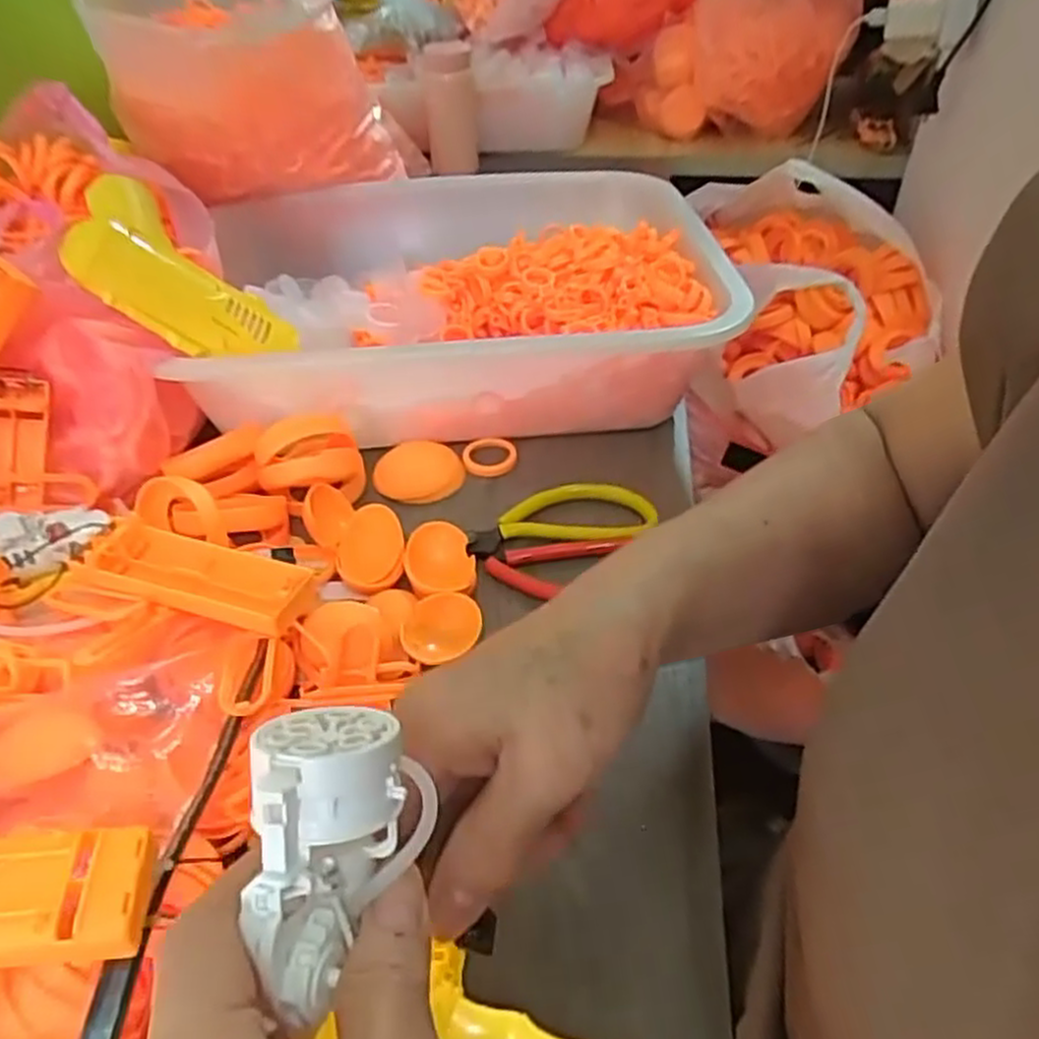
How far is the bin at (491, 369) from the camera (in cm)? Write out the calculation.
Opposite edges: (164, 361), (745, 329)
True span ≈ 42.9 cm
Apparent span = √((745 - 164)² + (361 - 329)²) = 582 px
Focal length ≈ 760 px
Distance from the camera = focal length · true span / apparent span = 760 · 42.9 / 582 = 56.0 cm
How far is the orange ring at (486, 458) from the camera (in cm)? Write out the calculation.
Opposite edges: (461, 458), (518, 458)
True span ≈ 3.7 cm
Apparent span = 518 - 461 = 57 px
Distance from the camera = focal length · true span / apparent span = 760 · 3.7 / 57 = 49.3 cm
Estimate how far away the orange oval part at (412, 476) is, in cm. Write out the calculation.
Opposite edges: (372, 472), (465, 472)
True span ≈ 5.9 cm
Apparent span = 465 - 372 = 93 px
Distance from the camera = focal length · true span / apparent span = 760 · 5.9 / 93 = 48.2 cm
